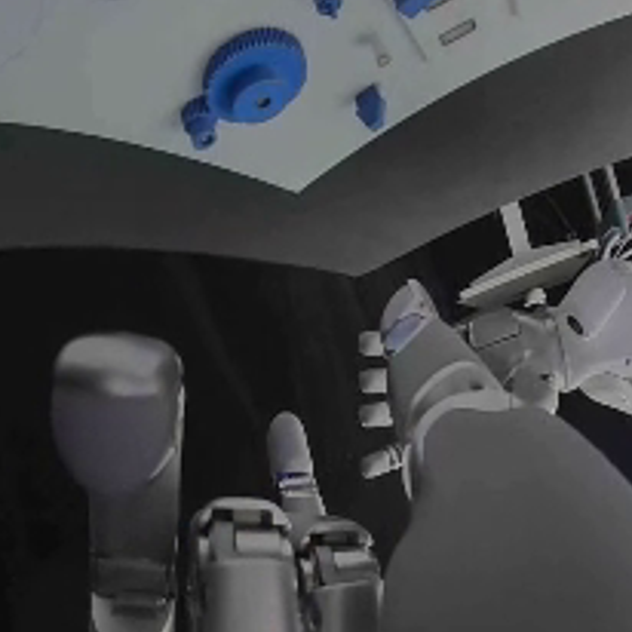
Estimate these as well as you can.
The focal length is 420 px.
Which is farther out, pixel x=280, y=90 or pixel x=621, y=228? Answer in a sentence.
Comparing how far pixel x=280, y=90 and pixel x=621, y=228 are from the camera, the farther is pixel x=621, y=228.
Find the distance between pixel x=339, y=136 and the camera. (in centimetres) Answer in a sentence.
In camera coordinates, pixel x=339, y=136 has a depth of 35.5 cm.
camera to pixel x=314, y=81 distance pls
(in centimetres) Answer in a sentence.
From where the picture was taken, pixel x=314, y=81 is about 27.9 cm away.
